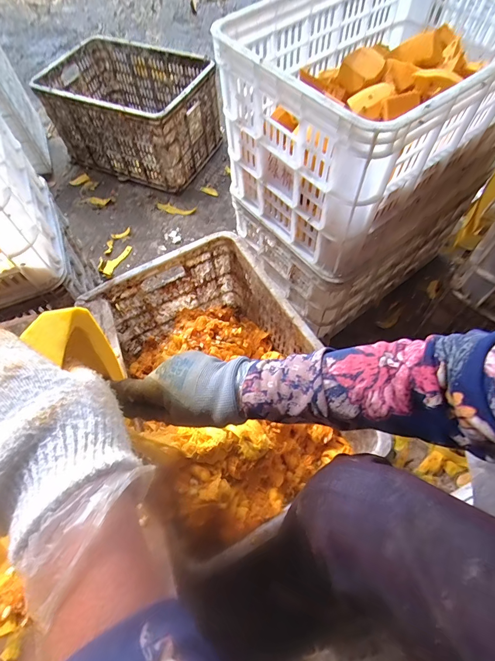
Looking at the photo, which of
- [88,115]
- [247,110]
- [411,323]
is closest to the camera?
[247,110]

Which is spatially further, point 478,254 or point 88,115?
point 88,115

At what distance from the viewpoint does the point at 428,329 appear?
84.0 centimetres

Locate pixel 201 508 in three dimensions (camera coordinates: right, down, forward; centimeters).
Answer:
(-6.2, 23.9, 45.4)

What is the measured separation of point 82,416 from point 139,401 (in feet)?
0.52

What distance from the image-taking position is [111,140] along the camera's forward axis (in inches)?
43.89

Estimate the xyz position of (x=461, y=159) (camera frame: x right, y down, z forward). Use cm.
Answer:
(37.3, -29.8, 58.9)

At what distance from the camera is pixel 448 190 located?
26.20 inches

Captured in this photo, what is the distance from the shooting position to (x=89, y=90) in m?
1.28

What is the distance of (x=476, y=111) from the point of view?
47.5cm

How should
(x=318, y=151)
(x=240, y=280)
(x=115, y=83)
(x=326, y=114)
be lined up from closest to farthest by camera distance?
(x=326, y=114) < (x=318, y=151) < (x=240, y=280) < (x=115, y=83)

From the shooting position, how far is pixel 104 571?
0.15m

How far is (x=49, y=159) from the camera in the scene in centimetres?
126.7

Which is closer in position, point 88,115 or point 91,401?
point 91,401

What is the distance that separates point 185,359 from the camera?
364mm

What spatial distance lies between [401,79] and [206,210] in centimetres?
68.6

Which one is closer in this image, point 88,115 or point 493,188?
point 493,188

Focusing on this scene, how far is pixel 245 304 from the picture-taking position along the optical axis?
33.97 inches

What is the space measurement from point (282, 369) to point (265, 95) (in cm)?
40.1

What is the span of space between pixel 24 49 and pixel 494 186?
239.9 cm

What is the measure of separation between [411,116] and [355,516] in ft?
1.37

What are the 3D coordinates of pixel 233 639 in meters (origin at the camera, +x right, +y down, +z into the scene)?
(-0.025, 0.541, 0.592)

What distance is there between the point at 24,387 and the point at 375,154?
433mm
